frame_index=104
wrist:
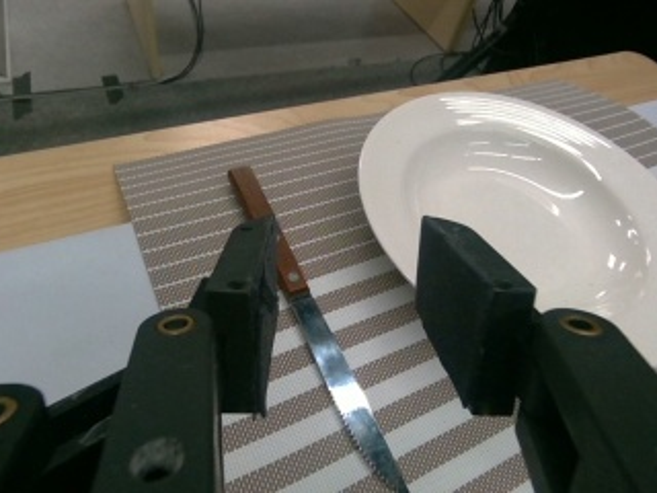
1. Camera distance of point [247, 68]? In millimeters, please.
1562 mm
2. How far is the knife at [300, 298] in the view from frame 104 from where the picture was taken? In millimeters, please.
242 mm
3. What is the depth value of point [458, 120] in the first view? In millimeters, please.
320 mm
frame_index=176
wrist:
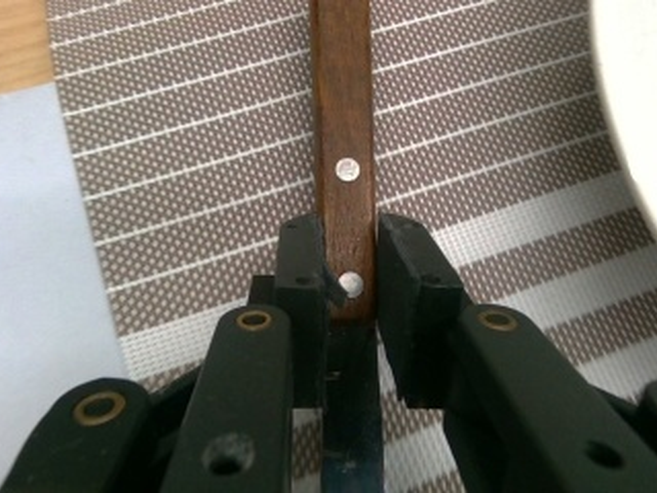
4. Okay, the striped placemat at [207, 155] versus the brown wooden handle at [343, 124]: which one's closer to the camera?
The brown wooden handle
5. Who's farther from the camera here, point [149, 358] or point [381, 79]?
Point [381, 79]
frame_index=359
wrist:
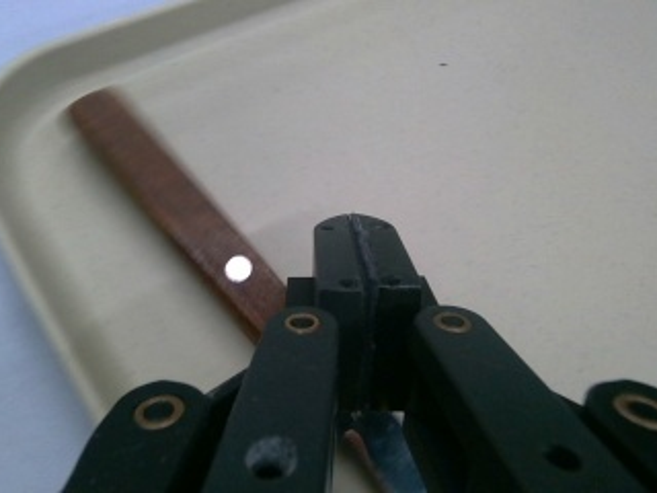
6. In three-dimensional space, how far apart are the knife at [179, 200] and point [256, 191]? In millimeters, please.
21 mm
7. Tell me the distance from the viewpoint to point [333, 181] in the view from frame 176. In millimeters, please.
99 mm
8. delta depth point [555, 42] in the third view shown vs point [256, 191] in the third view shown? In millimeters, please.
55 mm
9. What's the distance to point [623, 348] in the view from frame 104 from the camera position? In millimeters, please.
68 mm
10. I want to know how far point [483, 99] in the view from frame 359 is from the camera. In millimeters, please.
159 mm
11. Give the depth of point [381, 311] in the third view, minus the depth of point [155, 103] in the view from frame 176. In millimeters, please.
-43 mm
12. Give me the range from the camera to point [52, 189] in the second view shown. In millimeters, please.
114 mm
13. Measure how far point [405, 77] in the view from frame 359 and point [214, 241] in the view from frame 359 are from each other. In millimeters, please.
89 mm
